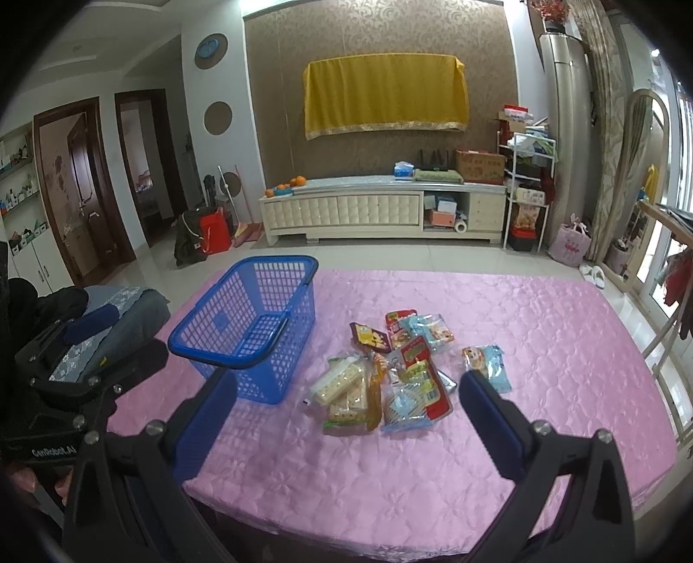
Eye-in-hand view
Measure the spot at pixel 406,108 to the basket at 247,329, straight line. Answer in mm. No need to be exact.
1598 millimetres
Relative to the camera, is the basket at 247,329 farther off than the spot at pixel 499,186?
no
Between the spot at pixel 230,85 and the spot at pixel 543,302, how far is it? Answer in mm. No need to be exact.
2099 millimetres
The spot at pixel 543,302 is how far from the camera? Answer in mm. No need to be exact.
433 millimetres
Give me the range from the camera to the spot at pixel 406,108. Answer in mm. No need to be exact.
1325 millimetres
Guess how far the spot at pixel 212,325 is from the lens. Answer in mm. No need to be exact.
389 millimetres
